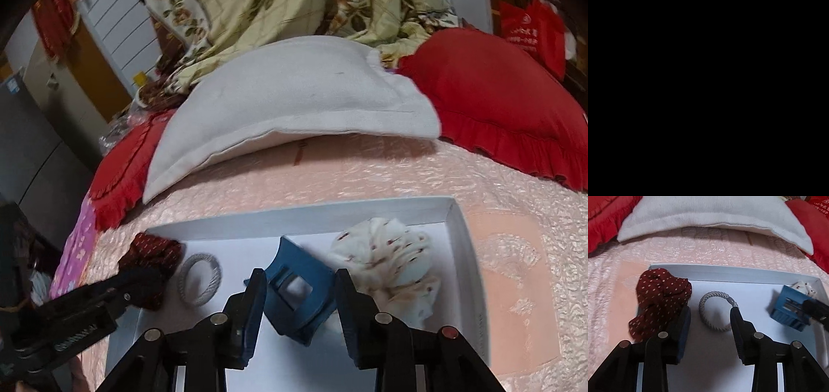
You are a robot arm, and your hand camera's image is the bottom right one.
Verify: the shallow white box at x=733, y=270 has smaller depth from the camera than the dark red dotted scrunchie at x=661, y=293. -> no
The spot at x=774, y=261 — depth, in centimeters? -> approximately 25.1 cm
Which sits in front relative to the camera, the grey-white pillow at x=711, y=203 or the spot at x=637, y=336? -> the spot at x=637, y=336
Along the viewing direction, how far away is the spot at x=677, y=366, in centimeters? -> approximately 14.2 cm
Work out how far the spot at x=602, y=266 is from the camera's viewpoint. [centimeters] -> approximately 17.5 cm
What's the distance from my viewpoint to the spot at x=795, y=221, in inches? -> approximately 8.2 in
